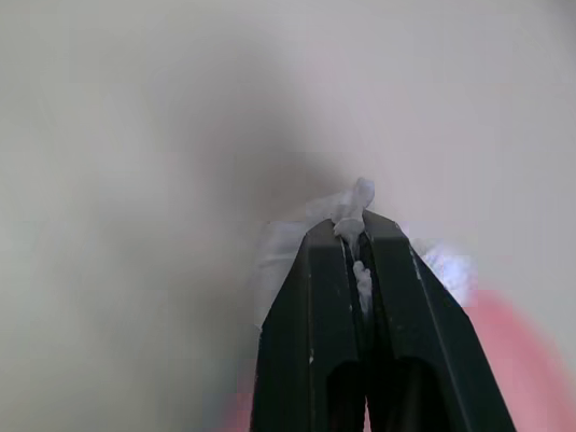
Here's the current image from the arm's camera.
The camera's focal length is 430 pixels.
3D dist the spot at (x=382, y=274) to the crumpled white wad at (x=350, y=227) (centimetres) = 1.7
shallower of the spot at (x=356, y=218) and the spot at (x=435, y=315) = spot at (x=435, y=315)
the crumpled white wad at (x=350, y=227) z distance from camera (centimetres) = 8.2
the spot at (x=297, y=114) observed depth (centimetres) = 20.7
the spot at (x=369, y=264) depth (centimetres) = 7.2
